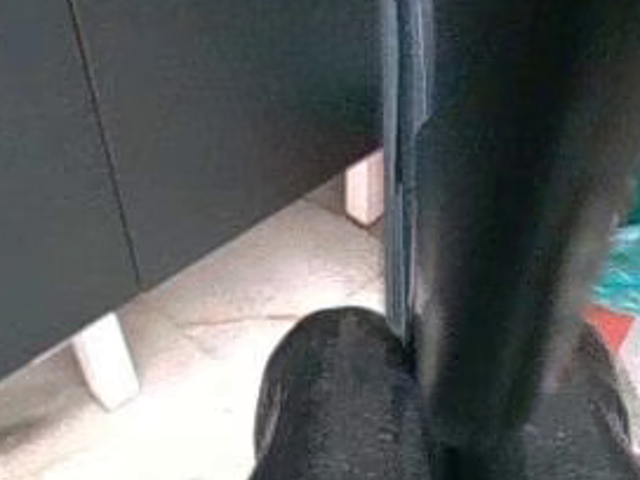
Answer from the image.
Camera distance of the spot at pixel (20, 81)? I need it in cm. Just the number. 65.1
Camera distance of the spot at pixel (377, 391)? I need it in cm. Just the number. 7.2
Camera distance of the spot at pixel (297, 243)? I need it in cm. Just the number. 120.0
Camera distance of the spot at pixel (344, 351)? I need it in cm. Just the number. 7.7
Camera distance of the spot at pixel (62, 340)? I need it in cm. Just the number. 80.1
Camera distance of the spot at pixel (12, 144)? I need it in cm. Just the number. 67.1
